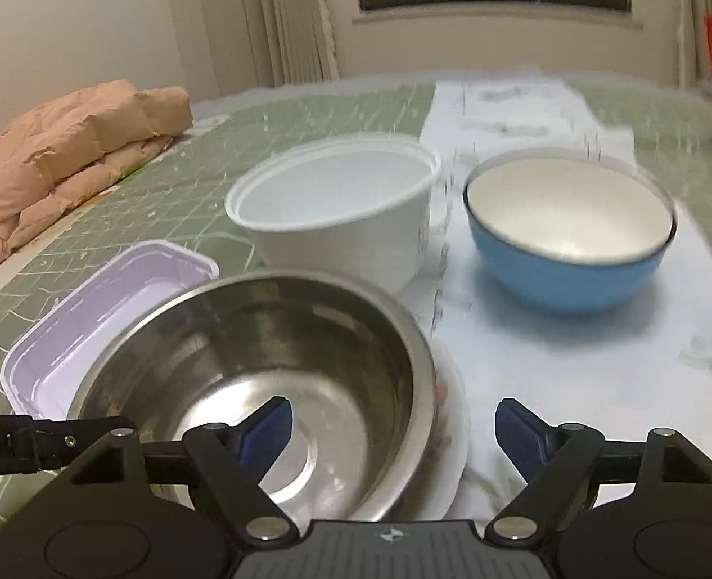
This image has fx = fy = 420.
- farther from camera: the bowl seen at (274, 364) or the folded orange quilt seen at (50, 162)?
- It would be the folded orange quilt.
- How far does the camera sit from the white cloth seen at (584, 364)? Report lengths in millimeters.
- Approximately 210 millimetres.
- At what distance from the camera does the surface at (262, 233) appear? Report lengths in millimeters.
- 241 millimetres.
